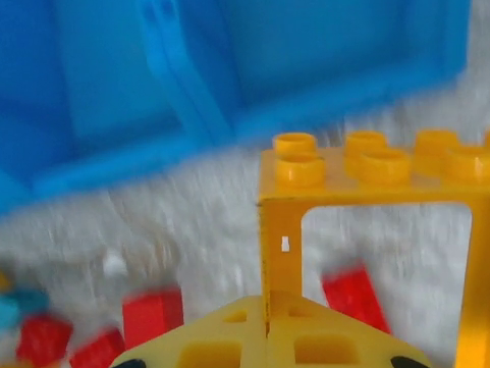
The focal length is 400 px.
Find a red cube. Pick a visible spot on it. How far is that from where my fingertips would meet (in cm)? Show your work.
Where the fingertips would meet: at (266, 314), depth ~ 9.3 cm
Red cube: at (47, 333), depth ~ 30.3 cm
Forward = object depth - fingertip depth = 30.3 - 9.3 = 21.0 cm
Right of the fingertips ~ -16.6 cm
Down from the fingertips ~ 9.6 cm
Distance = sqrt(forward**2 + right**2 + down**2) = sqrt(21.0**2 + (-16.6)**2 + 9.6**2) = 28.4 cm
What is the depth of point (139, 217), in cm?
31.9
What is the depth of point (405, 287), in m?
0.27
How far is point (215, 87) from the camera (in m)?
0.23
